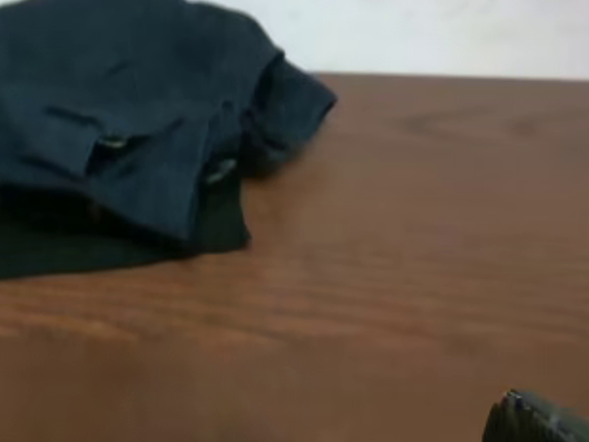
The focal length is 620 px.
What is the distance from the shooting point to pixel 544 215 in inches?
17.71

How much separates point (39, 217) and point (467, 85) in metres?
0.43

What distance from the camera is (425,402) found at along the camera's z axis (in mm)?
309

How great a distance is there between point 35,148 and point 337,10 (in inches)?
14.21

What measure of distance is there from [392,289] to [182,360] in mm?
131

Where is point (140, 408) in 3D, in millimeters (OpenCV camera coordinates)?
(-72, 87, 283)

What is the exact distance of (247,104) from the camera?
0.40 m

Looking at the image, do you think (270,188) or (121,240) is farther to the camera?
(270,188)

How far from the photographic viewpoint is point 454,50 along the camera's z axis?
61.5 centimetres

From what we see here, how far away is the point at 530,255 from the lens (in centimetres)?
41.2

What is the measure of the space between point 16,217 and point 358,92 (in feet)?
1.12

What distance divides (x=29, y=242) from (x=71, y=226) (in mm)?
26

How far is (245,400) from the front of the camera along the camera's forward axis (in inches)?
11.66

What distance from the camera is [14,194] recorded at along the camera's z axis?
0.35 m

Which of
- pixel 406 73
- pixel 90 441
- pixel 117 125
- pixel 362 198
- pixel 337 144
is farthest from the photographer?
pixel 406 73

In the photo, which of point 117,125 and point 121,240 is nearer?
point 117,125

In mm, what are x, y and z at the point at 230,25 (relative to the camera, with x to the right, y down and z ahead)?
(-47, -140, 441)

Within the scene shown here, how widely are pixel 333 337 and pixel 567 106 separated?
383 mm

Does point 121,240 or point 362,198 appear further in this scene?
point 362,198

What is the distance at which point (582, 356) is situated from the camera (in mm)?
347

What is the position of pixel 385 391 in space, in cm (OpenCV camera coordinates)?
(4.2, 8.2, 31.2)

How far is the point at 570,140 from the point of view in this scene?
543mm

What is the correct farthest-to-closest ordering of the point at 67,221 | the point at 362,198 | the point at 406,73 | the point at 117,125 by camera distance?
the point at 406,73 → the point at 362,198 → the point at 67,221 → the point at 117,125
